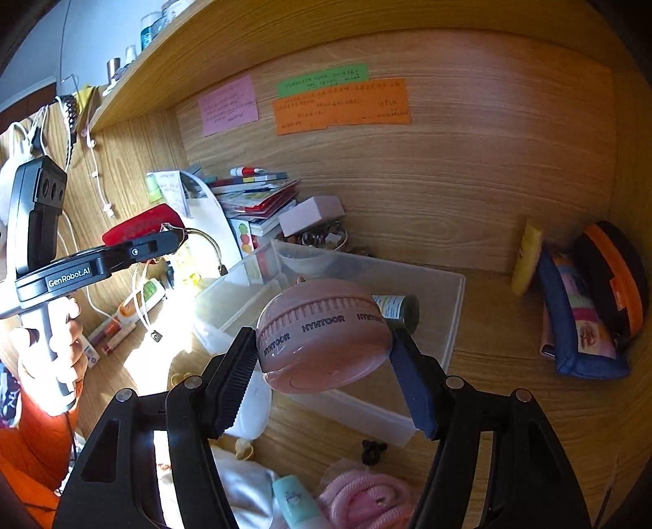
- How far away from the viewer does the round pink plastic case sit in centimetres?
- 9.1 centimetres
